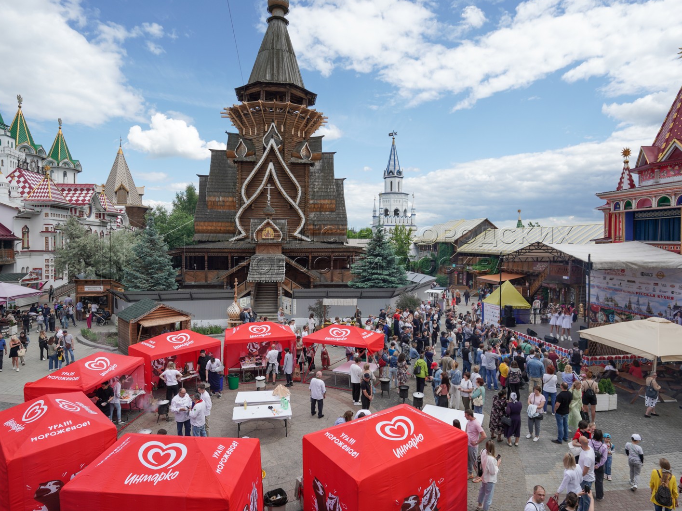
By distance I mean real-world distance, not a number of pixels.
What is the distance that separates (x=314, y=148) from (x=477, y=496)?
33205 mm

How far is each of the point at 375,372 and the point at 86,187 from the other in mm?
43917

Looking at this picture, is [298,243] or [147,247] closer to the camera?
[147,247]

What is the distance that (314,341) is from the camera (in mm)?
14075

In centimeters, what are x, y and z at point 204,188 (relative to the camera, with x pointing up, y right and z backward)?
(578, -1180, -3570)

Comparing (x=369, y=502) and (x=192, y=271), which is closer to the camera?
(x=369, y=502)

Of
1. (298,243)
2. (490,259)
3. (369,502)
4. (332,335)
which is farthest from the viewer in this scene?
(490,259)

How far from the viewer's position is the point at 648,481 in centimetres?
850

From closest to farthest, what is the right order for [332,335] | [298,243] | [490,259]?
[332,335], [298,243], [490,259]

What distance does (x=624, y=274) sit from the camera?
2182 centimetres

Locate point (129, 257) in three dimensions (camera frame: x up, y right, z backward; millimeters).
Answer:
(-168, -16081, -31542)

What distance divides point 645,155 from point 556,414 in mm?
18286

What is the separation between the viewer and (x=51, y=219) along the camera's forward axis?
38814 millimetres

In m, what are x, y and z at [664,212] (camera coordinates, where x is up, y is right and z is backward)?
(2.14, 15.87, -20.63)

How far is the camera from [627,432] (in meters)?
10.6

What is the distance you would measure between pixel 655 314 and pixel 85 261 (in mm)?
36316

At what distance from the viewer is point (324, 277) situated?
97.6 ft

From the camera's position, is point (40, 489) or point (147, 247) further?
point (147, 247)

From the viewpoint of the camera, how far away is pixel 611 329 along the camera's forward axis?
1361cm

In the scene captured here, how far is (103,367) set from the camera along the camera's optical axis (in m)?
10.8

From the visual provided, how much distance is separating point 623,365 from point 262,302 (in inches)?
708

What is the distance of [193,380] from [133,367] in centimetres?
262

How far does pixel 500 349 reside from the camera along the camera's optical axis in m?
15.7
